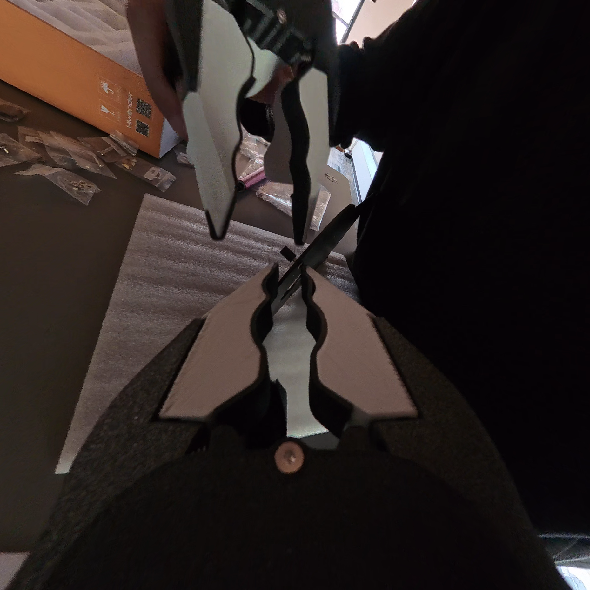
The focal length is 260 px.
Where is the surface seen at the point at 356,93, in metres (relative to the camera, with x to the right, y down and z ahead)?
(0.073, -0.241, 0.304)

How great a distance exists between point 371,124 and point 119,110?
0.32 m

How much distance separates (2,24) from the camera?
26.5 centimetres

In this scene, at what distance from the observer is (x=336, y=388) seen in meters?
0.07

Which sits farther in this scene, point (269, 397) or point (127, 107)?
point (127, 107)

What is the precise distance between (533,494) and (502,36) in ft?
1.17

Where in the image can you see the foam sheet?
(172,284)

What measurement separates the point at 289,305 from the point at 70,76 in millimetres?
372

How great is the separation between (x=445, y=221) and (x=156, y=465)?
276 mm

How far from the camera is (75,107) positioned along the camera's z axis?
12.49 inches

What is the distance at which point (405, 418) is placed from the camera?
0.06 metres

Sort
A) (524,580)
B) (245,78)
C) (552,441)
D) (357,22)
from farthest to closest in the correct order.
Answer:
(357,22)
(552,441)
(245,78)
(524,580)

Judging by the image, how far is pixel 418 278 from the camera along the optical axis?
277 mm

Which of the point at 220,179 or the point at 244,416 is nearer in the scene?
the point at 244,416

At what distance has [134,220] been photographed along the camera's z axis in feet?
0.92

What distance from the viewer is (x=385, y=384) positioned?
7.1 centimetres

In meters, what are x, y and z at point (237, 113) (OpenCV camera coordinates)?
(-0.028, -0.090, 0.125)

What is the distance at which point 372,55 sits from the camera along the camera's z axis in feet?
0.96
